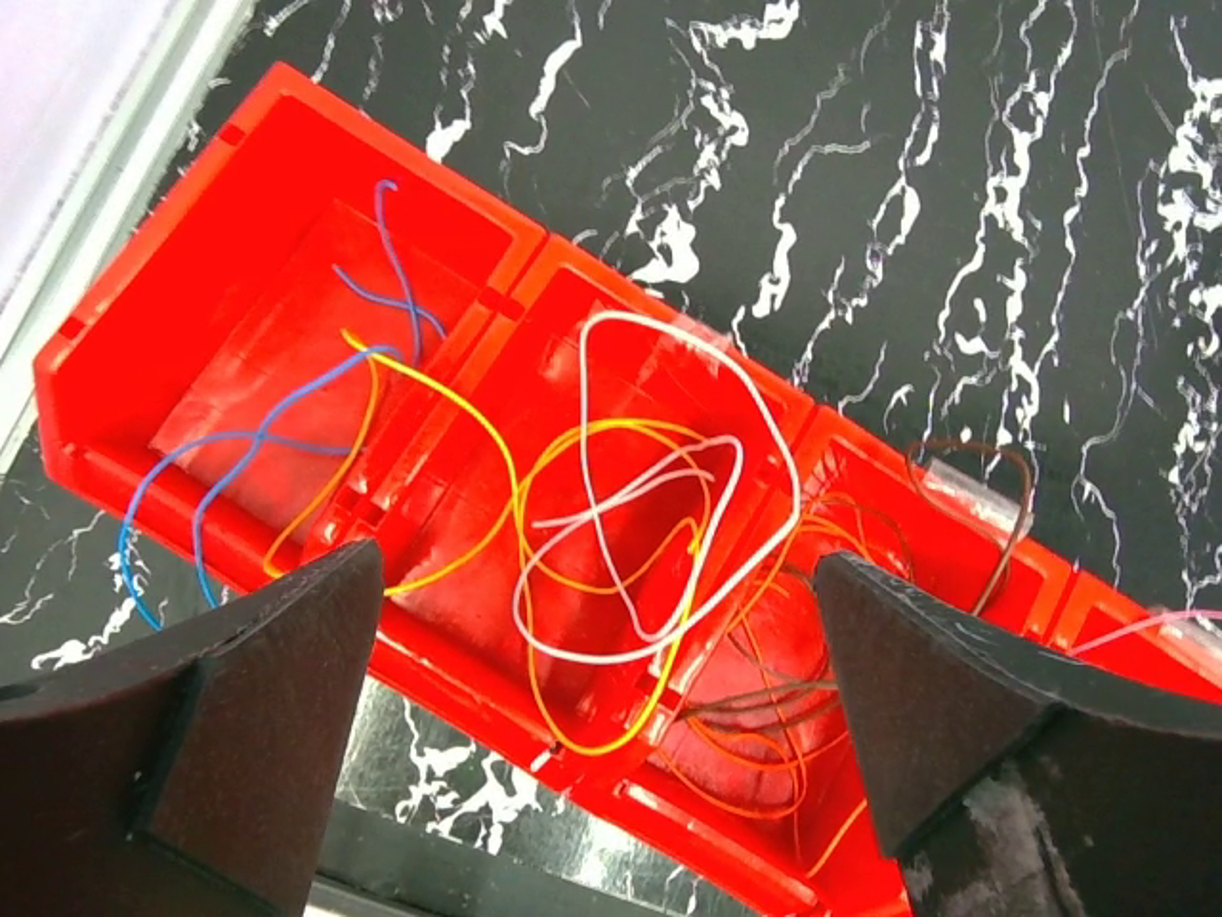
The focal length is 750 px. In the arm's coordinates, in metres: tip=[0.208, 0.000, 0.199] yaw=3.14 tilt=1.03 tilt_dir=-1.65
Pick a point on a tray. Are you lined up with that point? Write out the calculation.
Tray: at (172, 287)
Going straight down, the gripper lands at: (557, 572)
Gap right in the image ~ -0.150 m
Gap up in the image ~ 0.104 m
Image right, in the arm's axes = (cos(yaw), sin(yaw)) = (cos(3.14), sin(3.14)) = (-1.000, 0.002)
Image up, in the arm's axes = (-sin(yaw), cos(yaw)) = (-0.002, -1.000)
Move = gap right * image right + gap up * image up = -0.150 * (-1.000, 0.002) + 0.104 * (-0.002, -1.000) = (0.150, -0.104) m
New position = tip + move = (0.208, 0.000) + (0.150, -0.104) = (0.358, -0.104) m
Length of the move = sqrt(0.150**2 + (-0.104)**2) = 0.183 m
Lined up (within 0.02 m)? 0.183 >= 0.02, so no
